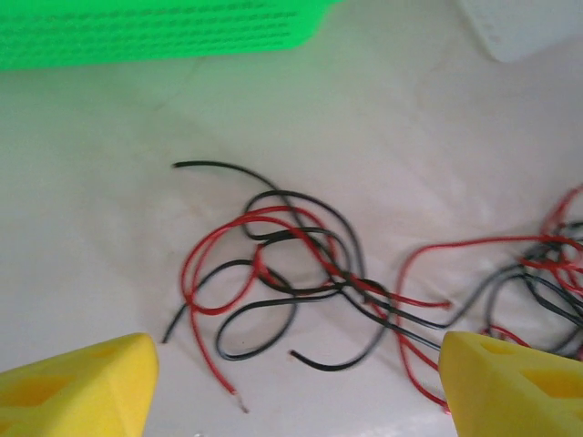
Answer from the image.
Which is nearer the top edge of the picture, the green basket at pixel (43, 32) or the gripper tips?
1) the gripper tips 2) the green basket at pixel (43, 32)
2) the green basket at pixel (43, 32)
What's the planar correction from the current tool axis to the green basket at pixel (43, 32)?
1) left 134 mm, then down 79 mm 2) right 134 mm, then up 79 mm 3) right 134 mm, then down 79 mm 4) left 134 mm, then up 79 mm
4) left 134 mm, then up 79 mm
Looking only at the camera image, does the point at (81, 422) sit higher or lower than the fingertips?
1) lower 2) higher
1) lower
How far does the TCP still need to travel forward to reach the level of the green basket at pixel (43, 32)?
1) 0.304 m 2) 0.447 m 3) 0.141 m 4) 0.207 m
3) 0.141 m
